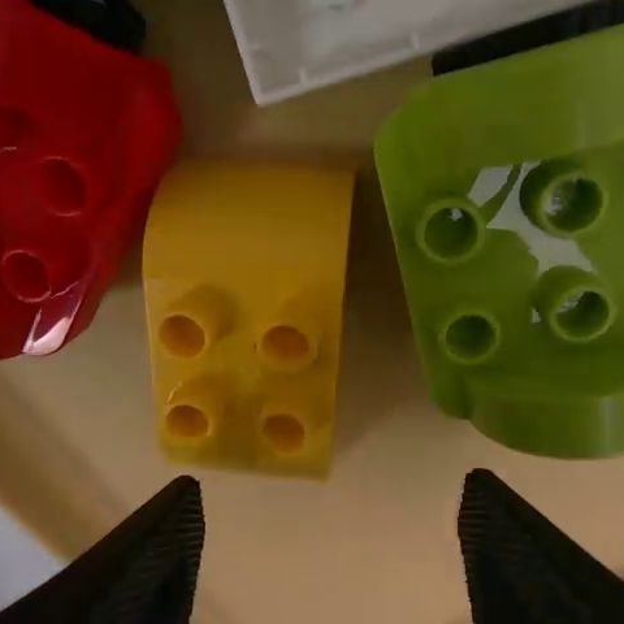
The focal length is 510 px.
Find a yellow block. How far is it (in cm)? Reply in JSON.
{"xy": [248, 326], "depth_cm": 8.2}
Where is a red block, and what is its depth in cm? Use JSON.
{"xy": [34, 176], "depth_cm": 6.9}
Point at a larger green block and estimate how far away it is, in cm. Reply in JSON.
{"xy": [555, 247], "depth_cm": 7.4}
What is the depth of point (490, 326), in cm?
7.7
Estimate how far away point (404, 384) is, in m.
0.111
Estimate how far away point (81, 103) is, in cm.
6.6
